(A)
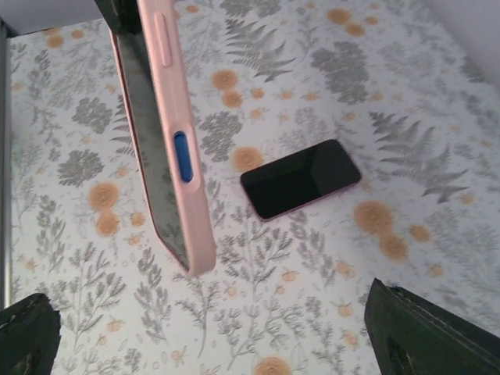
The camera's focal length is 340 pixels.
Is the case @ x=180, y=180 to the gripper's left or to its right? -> Left
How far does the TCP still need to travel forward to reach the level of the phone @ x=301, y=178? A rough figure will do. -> 327 mm
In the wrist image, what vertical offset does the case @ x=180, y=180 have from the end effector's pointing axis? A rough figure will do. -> Up 24 mm
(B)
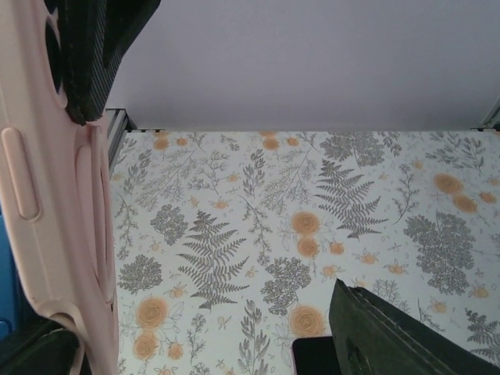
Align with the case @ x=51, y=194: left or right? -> Left
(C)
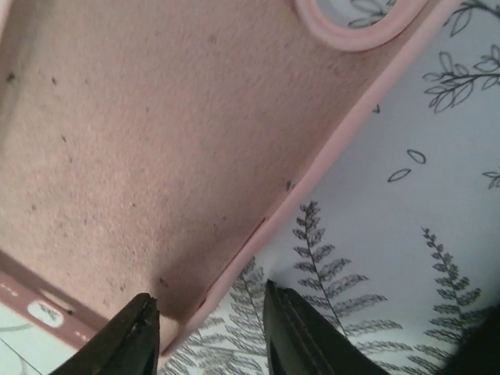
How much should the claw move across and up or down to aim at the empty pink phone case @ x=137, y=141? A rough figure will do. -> Left 21 mm and up 46 mm
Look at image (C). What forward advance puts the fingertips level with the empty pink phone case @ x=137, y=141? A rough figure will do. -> 10 mm
